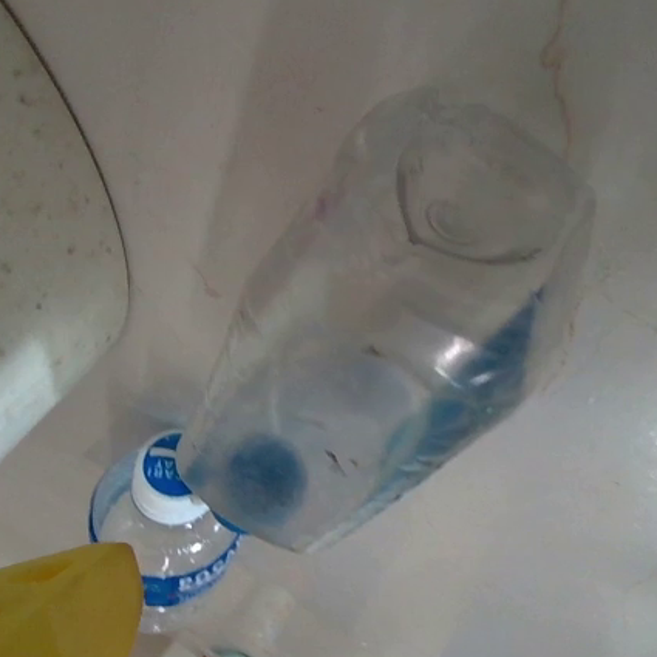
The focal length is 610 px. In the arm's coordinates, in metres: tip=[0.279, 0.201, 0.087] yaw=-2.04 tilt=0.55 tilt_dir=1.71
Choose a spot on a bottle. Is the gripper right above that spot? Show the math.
Bottle: pixel (402, 319)
Spot straight below the gripper: (547, 308)
Error right in the picture ≈ -0.015 m
Error up in the picture ≈ 0.024 m
Picture right, in the arm's axes = (cos(yaw), sin(yaw)) = (cos(-2.04), sin(-2.04)) = (-0.452, -0.892)
Picture up, in the arm's axes = (-sin(yaw), cos(yaw)) = (0.892, -0.452)
Move = error right × picture right + error up × picture up = -0.015 × (-0.452, -0.892) + 0.024 × (0.892, -0.452) = (0.028, 0.003) m
Goal = tip + move = (0.279, 0.201) + (0.028, 0.003) = (0.307, 0.204) m
Distance to move = √(0.028² + 0.003²) = 0.028 m
Lined up (within 0.02 m)? 0.028 ≥ 0.02, so no
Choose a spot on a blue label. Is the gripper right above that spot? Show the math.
Blue label: pixel (161, 591)
Spot straight below the gripper: (547, 308)
Error right in the picture ≈ -0.117 m
Error up in the picture ≈ -0.148 m
Picture right, in the arm's axes = (cos(yaw), sin(yaw)) = (cos(-2.04), sin(-2.04)) = (-0.452, -0.892)
Picture up, in the arm's axes = (-sin(yaw), cos(yaw)) = (0.892, -0.452)
Move = error right × picture right + error up × picture up = -0.117 × (-0.452, -0.892) + (-0.148) × (0.892, -0.452) = (-0.079, 0.171) m
Goal = tip + move = (0.279, 0.201) + (-0.079, 0.171) = (0.200, 0.372) m
Distance to move = √((-0.079)² + 0.171²) = 0.188 m
Lined up (within 0.02 m)? 0.188 ≥ 0.02, so no
